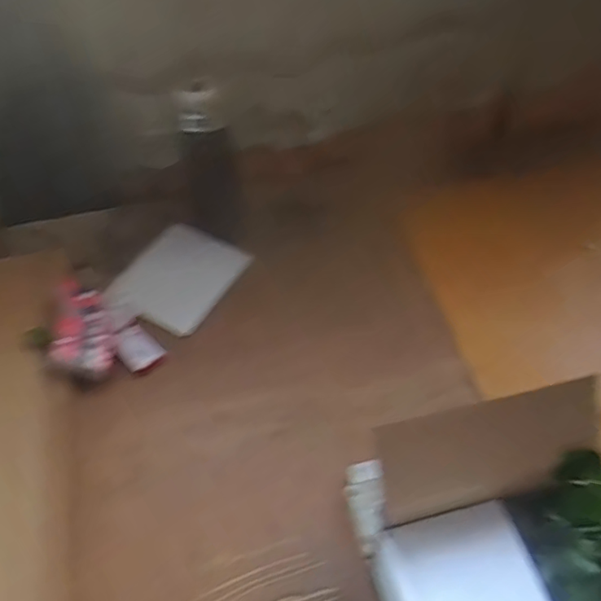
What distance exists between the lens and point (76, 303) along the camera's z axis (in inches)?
31.43

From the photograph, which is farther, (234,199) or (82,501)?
(234,199)

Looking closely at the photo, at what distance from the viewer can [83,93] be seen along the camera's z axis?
0.820 metres

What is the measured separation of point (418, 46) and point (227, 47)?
0.903ft

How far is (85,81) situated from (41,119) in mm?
91

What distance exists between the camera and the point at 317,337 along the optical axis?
2.624 feet

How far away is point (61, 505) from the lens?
669mm

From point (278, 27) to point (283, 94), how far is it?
9.7 centimetres

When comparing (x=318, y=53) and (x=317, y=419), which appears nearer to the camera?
(x=317, y=419)

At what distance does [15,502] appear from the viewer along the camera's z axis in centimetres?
67.1

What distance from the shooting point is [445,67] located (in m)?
0.868

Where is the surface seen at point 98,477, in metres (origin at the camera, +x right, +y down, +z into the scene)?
(-0.241, 0.211, 0.685)

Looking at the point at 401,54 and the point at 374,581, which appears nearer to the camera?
the point at 374,581

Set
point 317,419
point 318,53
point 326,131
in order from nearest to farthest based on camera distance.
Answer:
point 317,419, point 318,53, point 326,131

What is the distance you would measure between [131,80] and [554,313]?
2.287 feet

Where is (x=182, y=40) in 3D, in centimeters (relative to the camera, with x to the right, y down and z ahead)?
(-16.4, -36.0, 79.8)

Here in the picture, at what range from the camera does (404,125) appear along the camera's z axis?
0.903m

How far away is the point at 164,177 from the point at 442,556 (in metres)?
0.664

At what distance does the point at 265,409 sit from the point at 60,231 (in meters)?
0.455

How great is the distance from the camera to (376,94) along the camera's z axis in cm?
85.9

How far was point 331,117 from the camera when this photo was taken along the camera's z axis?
2.910 ft

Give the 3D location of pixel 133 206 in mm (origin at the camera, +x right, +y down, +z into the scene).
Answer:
(-269, -151, 929)

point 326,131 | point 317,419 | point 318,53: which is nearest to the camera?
point 317,419
